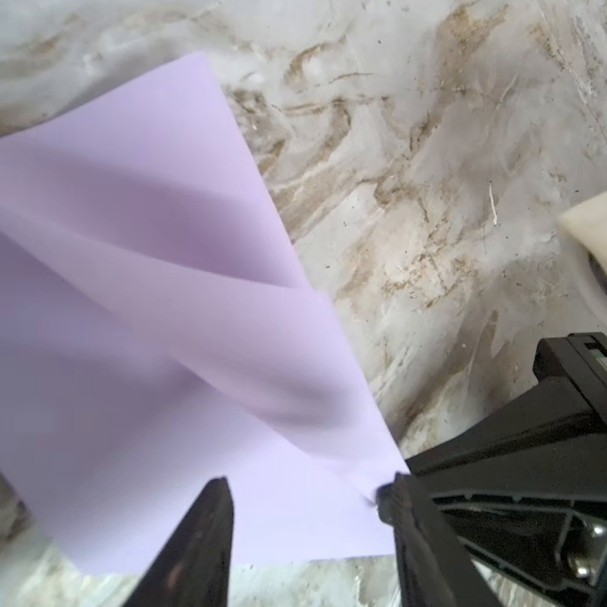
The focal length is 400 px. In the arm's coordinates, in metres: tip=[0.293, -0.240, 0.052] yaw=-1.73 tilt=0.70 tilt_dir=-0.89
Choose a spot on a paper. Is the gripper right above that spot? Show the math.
Paper: at (205, 393)
Spot straight below the gripper: (255, 455)
Offset right in the image ≈ -0.016 m
Offset up in the image ≈ 0.019 m
Image right, in the arm's axes = (cos(yaw), sin(yaw)) = (cos(-1.73), sin(-1.73)) = (-0.159, -0.987)
Image up, in the arm's axes = (-sin(yaw), cos(yaw)) = (0.987, -0.159)
Move = offset right · image right + offset up · image up = -0.016 · (-0.159, -0.987) + 0.019 · (0.987, -0.159) = (0.021, 0.013) m
New position = tip + move = (0.293, -0.240) + (0.021, 0.013) = (0.314, -0.227) m
Distance to move = √(0.021² + 0.013²) = 0.025 m
Lined up (within 0.02 m)? 0.025 ≥ 0.02, so no
